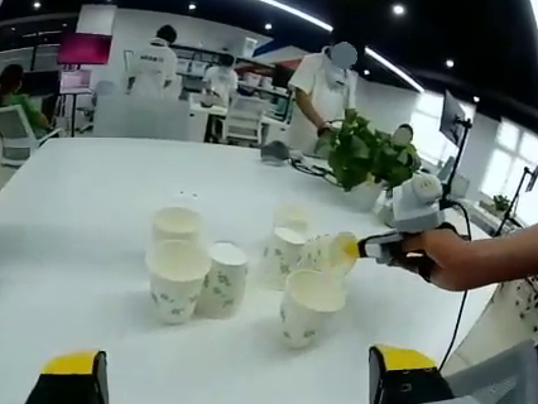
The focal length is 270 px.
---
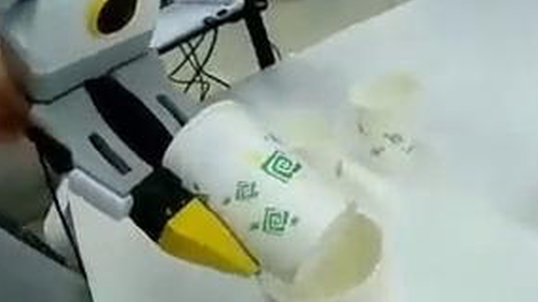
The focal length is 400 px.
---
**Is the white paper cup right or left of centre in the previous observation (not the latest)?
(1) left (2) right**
1

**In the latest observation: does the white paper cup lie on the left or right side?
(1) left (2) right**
2

